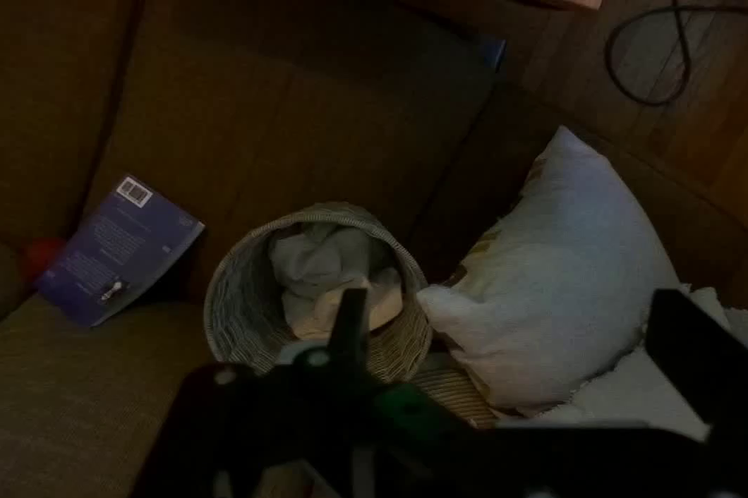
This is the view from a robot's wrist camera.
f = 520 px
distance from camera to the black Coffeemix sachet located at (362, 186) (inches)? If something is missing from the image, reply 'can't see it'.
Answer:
can't see it
Point to the white pillow, then give the depth in inches. If something is missing from the image, reply 'can't see it'.
Answer:
(568, 274), 25.6 inches
Can you see the towel? (yes/no)
Answer:
yes
